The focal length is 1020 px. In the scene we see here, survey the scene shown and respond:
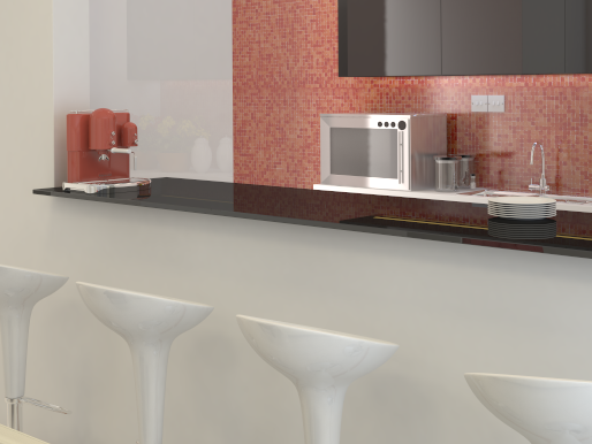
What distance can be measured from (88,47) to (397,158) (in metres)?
2.54

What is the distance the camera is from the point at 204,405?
12.4 ft

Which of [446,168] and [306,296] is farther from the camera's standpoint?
[446,168]

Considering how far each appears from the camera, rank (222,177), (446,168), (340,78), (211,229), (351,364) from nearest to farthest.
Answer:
(351,364) → (211,229) → (222,177) → (446,168) → (340,78)

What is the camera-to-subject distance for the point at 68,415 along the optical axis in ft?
14.2

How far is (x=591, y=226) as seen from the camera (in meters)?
3.06

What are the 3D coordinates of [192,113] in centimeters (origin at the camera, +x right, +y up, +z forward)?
(-52, 54, 506)

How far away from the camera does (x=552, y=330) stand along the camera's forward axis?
2.82 m

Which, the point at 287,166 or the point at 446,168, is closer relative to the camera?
the point at 446,168

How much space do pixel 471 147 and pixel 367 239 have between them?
3473 mm

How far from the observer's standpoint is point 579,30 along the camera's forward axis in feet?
18.3

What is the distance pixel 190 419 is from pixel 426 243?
1.27 meters

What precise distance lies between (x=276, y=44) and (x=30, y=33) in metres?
3.41

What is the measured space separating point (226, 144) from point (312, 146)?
7.18 ft

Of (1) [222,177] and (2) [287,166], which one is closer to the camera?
(1) [222,177]

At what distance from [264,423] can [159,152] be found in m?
1.77

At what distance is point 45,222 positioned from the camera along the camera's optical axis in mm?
4336

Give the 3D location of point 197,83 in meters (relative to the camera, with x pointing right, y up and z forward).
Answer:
(-0.49, 0.69, 5.07)

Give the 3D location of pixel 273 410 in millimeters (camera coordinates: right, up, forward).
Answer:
(-78, -628, 3548)

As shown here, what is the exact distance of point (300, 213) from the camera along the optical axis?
338cm

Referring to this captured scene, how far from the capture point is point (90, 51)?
14.9 feet

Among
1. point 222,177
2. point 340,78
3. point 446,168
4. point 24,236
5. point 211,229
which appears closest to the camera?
point 211,229

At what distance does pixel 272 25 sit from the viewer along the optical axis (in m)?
7.52
